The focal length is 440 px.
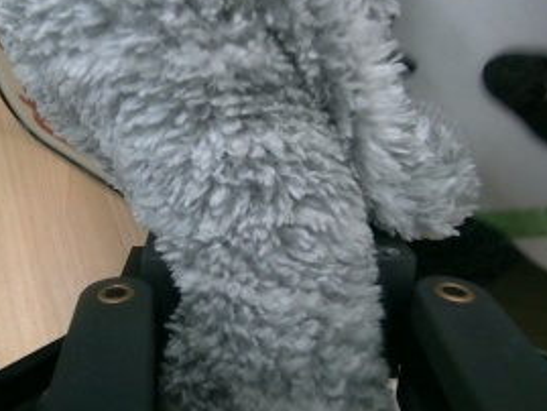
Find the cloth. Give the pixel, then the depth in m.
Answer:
(240,159), 0.071 m

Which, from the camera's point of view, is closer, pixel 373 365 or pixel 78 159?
pixel 373 365

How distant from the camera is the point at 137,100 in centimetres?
7.1

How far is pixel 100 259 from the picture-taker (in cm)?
20.3

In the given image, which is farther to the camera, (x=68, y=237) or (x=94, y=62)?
(x=68, y=237)

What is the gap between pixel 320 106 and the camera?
0.255ft

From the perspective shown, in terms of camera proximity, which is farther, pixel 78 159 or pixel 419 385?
pixel 78 159

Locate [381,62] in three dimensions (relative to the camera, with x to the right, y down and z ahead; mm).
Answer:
(18, -24, 75)

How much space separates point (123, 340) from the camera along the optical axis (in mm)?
60

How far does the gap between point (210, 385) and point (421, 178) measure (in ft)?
0.169

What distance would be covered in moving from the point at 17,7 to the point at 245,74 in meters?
0.041

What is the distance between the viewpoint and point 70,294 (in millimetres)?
198

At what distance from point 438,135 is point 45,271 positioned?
19.1 centimetres

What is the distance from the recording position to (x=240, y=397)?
2.83 inches

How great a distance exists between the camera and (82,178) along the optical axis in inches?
8.70

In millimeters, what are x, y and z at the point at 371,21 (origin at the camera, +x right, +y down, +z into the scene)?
(16, -30, 73)

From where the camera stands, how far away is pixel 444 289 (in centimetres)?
7.9

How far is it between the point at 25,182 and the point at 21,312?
70 mm
